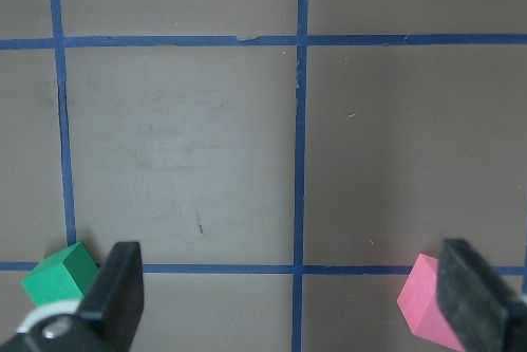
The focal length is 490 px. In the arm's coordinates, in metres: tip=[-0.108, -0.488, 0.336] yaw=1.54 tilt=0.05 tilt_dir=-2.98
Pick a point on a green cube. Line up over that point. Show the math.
Green cube: pixel (66, 275)
Where the gripper would land: (276, 117)
Gap right in the picture: about -0.205 m
Gap up in the picture: about -0.143 m
Picture right, in the arm's axes = (cos(yaw), sin(yaw)) = (cos(1.54), sin(1.54)) = (0.031, 1.000)
Picture up, in the arm's axes = (-sin(yaw), cos(yaw)) = (-1.000, 0.031)
Move = gap right * picture right + gap up * picture up = -0.205 * (0.031, 1.000) + (-0.143) * (-1.000, 0.031) = (0.137, -0.209) m
New position = tip + move = (-0.108, -0.488) + (0.137, -0.209) = (0.029, -0.697) m
Length of the move = sqrt(0.137^2 + (-0.209)^2) = 0.250 m
Lined up already (within 0.02 m)? 0.250 >= 0.02, so no
